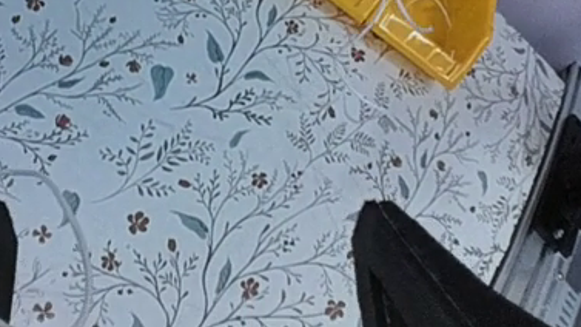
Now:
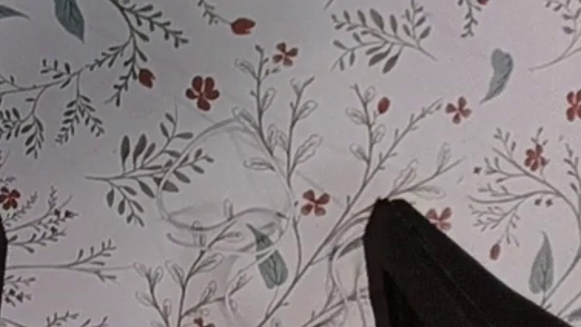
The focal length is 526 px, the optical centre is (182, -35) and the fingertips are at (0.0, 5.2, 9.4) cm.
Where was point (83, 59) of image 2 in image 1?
out of view
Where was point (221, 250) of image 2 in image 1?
out of view
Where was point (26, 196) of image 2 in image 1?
out of view
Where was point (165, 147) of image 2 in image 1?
out of view
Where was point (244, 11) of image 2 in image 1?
out of view
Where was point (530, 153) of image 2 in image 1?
[105, 259]
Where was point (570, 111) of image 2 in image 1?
[132, 227]
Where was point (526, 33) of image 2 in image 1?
[87, 177]
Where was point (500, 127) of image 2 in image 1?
[76, 243]
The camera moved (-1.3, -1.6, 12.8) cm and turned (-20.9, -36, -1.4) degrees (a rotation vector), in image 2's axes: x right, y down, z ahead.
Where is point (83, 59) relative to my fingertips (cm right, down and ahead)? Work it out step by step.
Same point in image 1: out of view, so can't triangulate
Depth by eye ≈ 28.3 cm
Right of the camera ≈ -5.4 cm
Down from the camera ≈ 5.2 cm
Offset = (right, down, depth) − fingertips = (-5.4, 5.2, 28.3) − (0.0, 5.2, 9.4) = (-5.4, 0.0, 18.9) cm
If I closed now, would that point be between the fingertips? no
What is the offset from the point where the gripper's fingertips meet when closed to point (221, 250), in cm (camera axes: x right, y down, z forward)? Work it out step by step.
Same point in image 1: out of view, so can't triangulate
Depth by eye ≈ 23.3 cm
Right of the camera ≈ 1.9 cm
Down from the camera ≈ 14.0 cm
Offset = (right, down, depth) − fingertips = (1.9, 14.0, 23.3) − (0.0, 5.2, 9.4) = (1.9, 8.8, 13.9) cm
If I closed now, would that point be between the fingertips? no
